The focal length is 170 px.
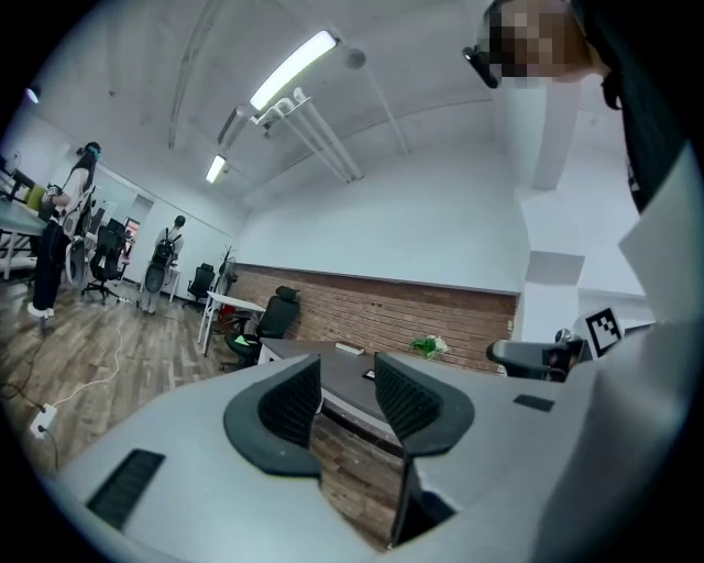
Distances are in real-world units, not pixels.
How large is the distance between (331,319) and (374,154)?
225.0 cm

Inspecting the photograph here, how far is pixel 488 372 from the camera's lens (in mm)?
860

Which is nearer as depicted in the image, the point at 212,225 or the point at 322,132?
the point at 322,132

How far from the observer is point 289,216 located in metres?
2.834

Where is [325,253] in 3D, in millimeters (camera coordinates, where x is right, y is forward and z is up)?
(-294, 1951, 286)

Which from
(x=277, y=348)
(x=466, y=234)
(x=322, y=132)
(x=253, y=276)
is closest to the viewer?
(x=277, y=348)

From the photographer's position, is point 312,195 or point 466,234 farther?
point 312,195

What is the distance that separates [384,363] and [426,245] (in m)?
1.389

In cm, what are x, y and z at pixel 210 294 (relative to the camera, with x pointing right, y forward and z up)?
(-193.7, 191.0, -23.7)

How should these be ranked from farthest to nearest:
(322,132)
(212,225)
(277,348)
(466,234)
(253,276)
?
(212,225), (253,276), (322,132), (466,234), (277,348)

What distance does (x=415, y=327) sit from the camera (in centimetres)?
126.8

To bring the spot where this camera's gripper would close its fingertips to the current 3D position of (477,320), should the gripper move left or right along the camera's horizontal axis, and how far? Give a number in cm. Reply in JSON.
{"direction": "right", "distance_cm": 93.7}

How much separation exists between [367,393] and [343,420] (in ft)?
3.356

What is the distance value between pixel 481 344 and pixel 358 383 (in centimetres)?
93.1

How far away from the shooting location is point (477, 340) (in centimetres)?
97.8

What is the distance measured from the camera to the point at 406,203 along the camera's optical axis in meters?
1.534

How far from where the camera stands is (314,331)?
5.994ft

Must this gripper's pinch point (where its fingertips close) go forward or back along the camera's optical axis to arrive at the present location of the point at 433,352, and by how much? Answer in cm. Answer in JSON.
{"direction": "forward", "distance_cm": 86.1}

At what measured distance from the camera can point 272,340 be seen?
1023 mm

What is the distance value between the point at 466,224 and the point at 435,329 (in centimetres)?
88.2

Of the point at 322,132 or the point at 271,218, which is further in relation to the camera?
the point at 271,218

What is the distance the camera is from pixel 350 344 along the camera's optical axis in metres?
1.421

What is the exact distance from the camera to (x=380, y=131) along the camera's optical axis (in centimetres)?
161.6

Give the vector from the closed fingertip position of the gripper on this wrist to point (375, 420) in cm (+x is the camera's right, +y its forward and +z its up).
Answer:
(8.5, 37.0, -46.1)

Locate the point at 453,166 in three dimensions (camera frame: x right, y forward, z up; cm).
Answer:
(107.0, 135.0, 114.1)

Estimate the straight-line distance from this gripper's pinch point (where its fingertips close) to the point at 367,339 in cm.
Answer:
144.7

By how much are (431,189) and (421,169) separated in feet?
1.166
